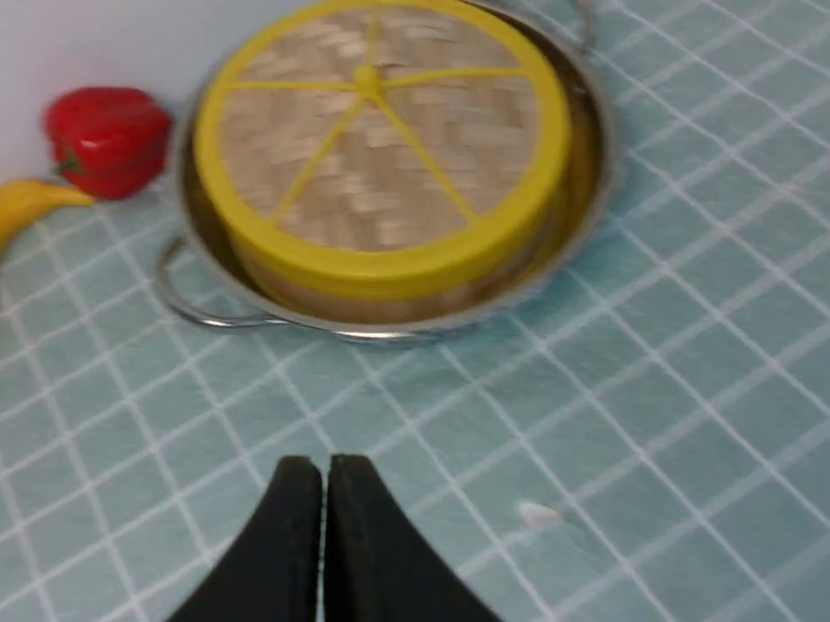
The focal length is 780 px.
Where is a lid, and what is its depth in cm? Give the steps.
Location: (384, 132)
Endpoints: (196, 146), (566, 146)
Size in the image = 566 − 196 = 370 px
Actual size ≈ 21.0 cm
Depth = focal length × actual size ÷ size in the image = 780 × 21.0 ÷ 370 = 44.3 cm
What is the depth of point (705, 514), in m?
0.389
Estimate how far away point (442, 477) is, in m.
0.429
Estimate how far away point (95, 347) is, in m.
0.525
